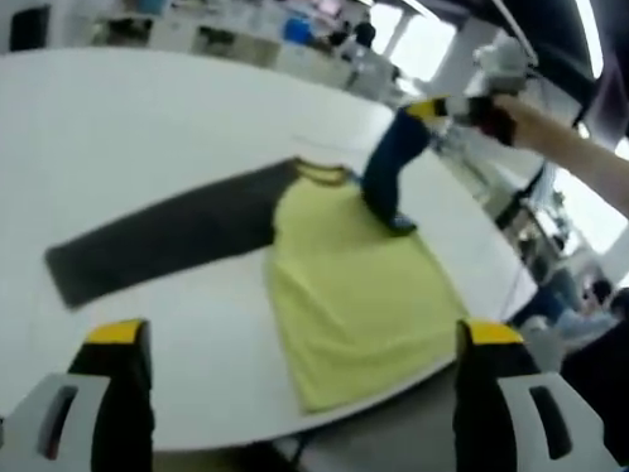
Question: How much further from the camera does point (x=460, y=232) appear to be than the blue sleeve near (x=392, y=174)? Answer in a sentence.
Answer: Point (x=460, y=232) is farther from the camera than the blue sleeve near (x=392, y=174) by 23.7 cm.

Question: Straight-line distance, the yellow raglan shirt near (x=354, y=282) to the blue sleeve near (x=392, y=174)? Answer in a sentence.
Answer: distance from the yellow raglan shirt near (x=354, y=282) to the blue sleeve near (x=392, y=174) is roughly 18.5 cm

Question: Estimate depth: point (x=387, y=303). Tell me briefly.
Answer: The camera sees point (x=387, y=303) at a depth of 38.7 cm.

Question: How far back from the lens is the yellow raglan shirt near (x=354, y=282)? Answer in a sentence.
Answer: The camera is separated from the yellow raglan shirt near (x=354, y=282) by 38.9 cm.

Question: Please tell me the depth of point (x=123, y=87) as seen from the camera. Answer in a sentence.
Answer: From the viewpoint of this photo, point (x=123, y=87) is 47.5 cm away.

